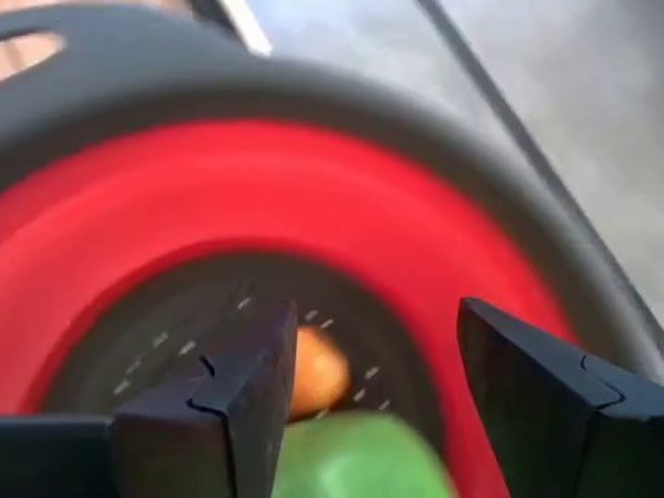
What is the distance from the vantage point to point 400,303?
163 millimetres

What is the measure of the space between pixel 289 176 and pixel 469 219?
58 millimetres

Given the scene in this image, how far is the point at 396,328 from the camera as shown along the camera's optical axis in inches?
6.50

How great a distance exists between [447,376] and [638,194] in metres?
1.797

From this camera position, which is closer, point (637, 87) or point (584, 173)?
point (584, 173)

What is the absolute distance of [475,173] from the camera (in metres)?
0.130

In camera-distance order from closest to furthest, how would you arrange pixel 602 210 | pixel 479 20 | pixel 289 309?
pixel 289 309
pixel 602 210
pixel 479 20

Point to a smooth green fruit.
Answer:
(347, 457)

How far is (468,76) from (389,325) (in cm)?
159.4

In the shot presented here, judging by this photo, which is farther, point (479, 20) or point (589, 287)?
point (479, 20)

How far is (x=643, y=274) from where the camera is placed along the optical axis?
1.482 metres

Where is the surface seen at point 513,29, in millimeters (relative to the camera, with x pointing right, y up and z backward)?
(693, 835, -1683)

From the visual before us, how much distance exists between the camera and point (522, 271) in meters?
0.137

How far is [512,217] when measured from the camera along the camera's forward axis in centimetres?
13.2

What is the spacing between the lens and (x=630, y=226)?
5.022 feet

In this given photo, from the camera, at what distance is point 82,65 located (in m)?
0.106

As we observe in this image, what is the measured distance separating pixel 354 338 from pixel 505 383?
87mm

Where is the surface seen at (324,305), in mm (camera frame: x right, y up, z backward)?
(-3, -20, -165)

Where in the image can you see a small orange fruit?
[316, 372]
